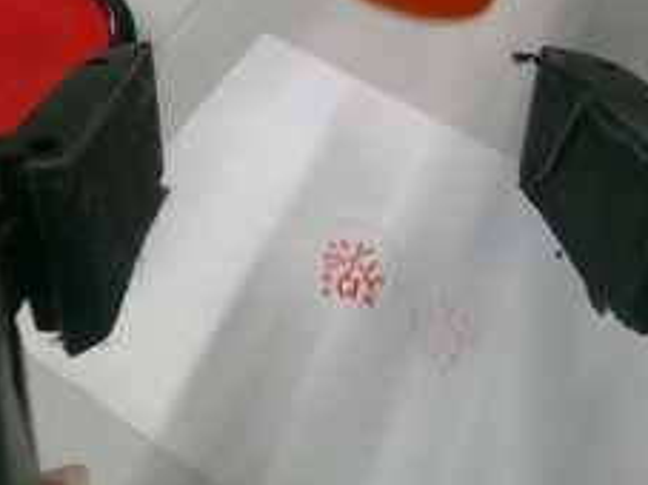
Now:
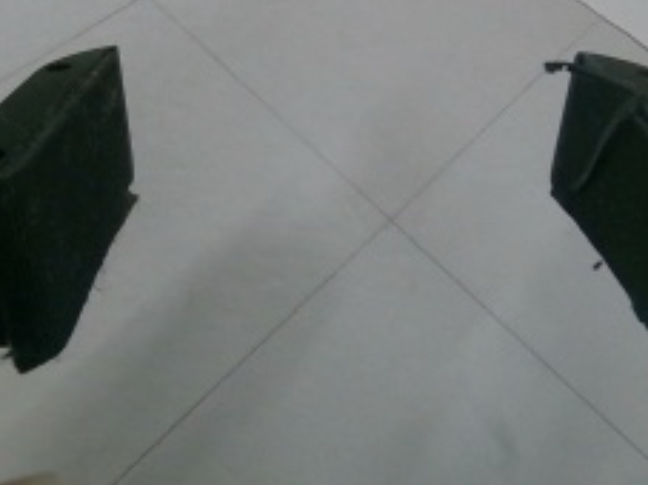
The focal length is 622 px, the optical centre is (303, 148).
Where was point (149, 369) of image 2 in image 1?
out of view
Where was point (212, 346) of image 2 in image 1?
out of view
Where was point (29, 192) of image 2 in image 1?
on the gripper
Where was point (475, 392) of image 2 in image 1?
out of view
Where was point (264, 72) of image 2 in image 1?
out of view
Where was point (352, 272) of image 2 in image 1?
out of view
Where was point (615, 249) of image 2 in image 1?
on the gripper
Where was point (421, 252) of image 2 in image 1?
out of view
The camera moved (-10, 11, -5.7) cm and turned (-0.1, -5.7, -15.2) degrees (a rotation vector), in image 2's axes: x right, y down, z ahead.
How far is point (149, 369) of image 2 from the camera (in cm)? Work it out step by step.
Same point in image 1: out of view, so can't triangulate
Depth by eye ≈ 12.3 cm
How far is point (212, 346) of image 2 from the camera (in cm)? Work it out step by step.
Same point in image 1: out of view, so can't triangulate
Depth by eye ≈ 12.6 cm
